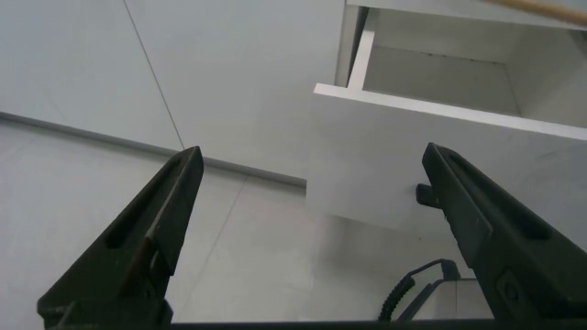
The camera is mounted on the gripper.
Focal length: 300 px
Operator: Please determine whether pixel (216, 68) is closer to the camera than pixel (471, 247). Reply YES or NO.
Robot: NO
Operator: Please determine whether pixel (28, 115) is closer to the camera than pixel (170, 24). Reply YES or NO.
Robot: NO
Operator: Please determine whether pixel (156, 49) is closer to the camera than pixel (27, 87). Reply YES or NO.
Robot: YES
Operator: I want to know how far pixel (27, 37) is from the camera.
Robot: approx. 66.7 cm
